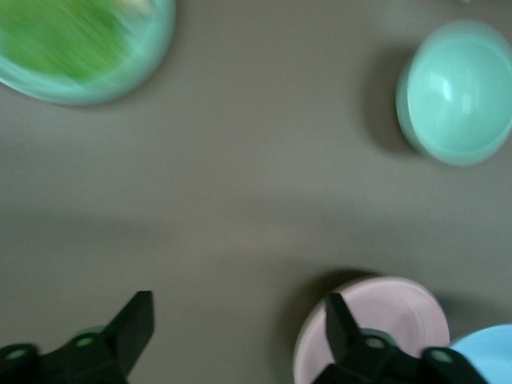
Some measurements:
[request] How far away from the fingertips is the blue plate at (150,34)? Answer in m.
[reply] 0.275 m
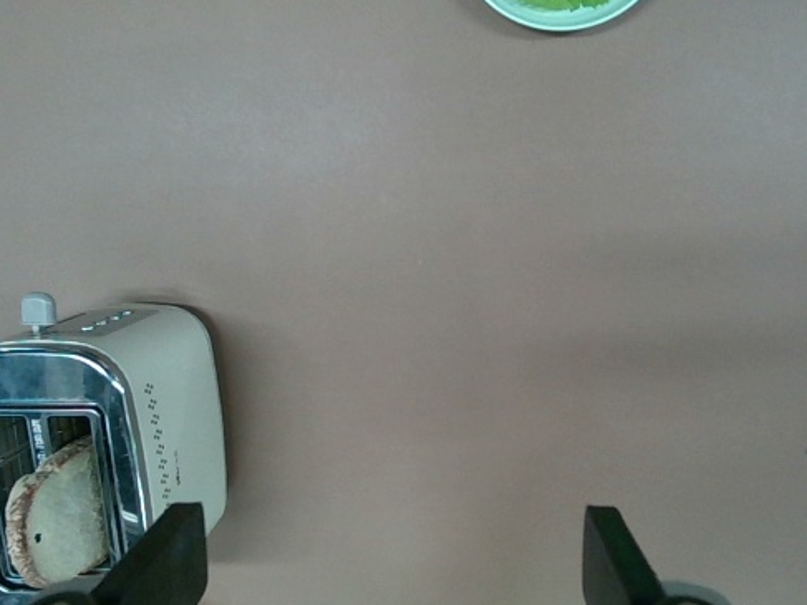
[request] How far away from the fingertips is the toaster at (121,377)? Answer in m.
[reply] 0.395 m
